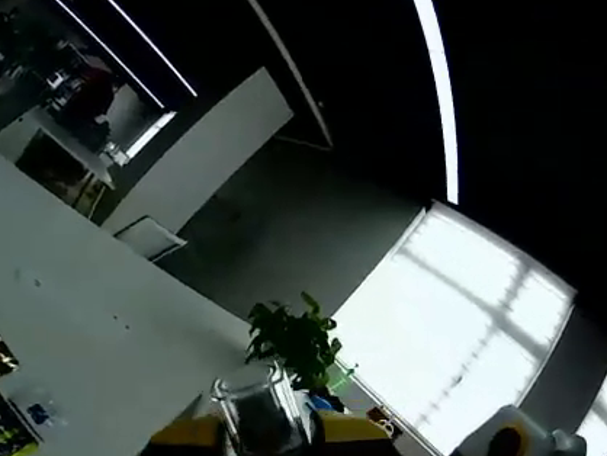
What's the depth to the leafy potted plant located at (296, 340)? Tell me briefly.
That's 97 cm.
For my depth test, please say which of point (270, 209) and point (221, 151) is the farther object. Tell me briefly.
Point (270, 209) lies farther out.
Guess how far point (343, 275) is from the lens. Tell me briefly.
280 cm.
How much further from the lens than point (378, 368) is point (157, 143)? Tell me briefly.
Around 53 cm deeper.
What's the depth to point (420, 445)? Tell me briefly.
Approximately 171 cm.
